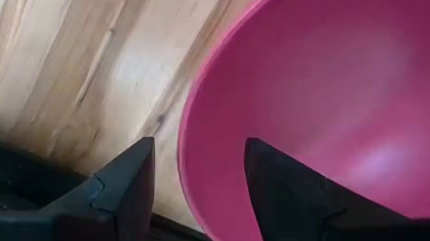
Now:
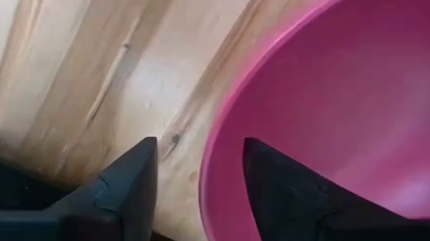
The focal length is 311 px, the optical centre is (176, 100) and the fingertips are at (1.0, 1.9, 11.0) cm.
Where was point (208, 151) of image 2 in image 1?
[182, 131]
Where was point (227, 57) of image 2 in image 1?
[206, 41]
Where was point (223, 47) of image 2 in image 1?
[202, 31]
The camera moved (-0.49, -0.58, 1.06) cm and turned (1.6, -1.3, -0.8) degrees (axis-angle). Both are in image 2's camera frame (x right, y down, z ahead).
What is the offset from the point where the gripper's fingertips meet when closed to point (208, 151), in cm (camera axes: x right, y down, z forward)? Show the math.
Same point in image 1: (182, 131)
Lens distortion: small
Corrected for the turn = (182, 131) rotated by (-1.6, 1.3, 0.8) degrees = (189, 140)
Disparity in x = 189 - 208 = -19 px
Pixels from centre = 189 - 176 = 13 px
Depth = (focal length * move right - pixels from centre * move ahead) / disparity = (311 * (-0.49) - 13 * 1.06) / (-19) = (-152.39 - 13.78) / (-19) = -166.17 / (-19) = 8.7 cm
Right of the camera = (x - centre x) * depth / focal length = (208 - 176) * 8.7 / 311 = 0.9 cm
Down from the camera = (y - centre y) * depth / focal length = (151 - 100) * 8.7 / 311 = 1.4 cm
From the fingertips = (right, down, depth) - fingertips = (0.9, 1.4, 8.7) - (1.0, 1.9, 11.0) = (-0.1, -0.5, -2.3) cm
Would the fingertips close on that exact spot? maybe
